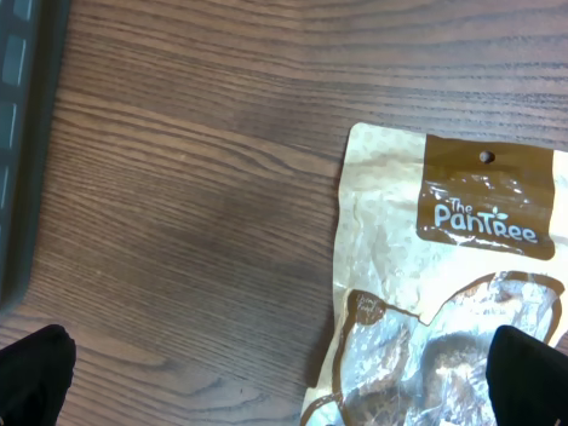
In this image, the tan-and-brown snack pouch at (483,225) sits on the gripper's right.
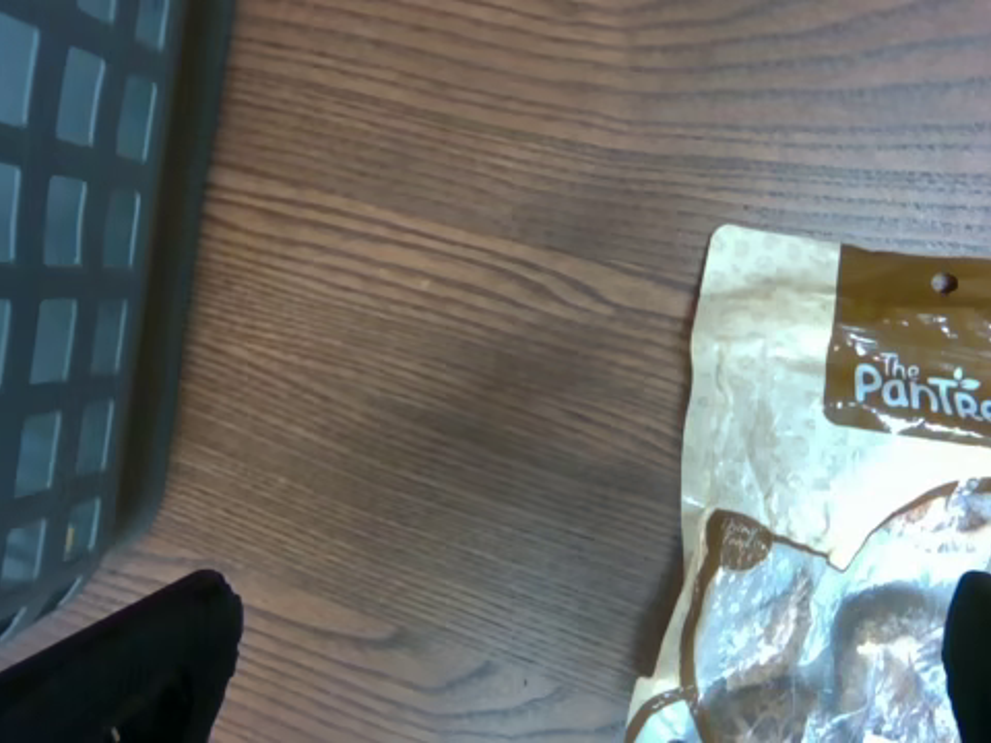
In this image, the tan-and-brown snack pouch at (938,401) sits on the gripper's right.
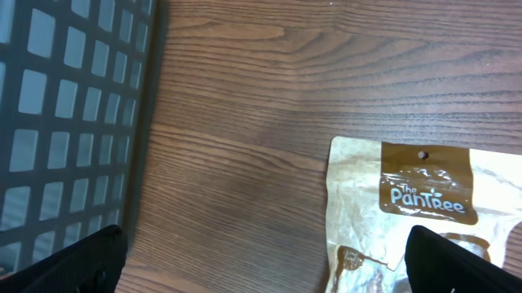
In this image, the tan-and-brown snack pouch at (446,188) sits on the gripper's right.
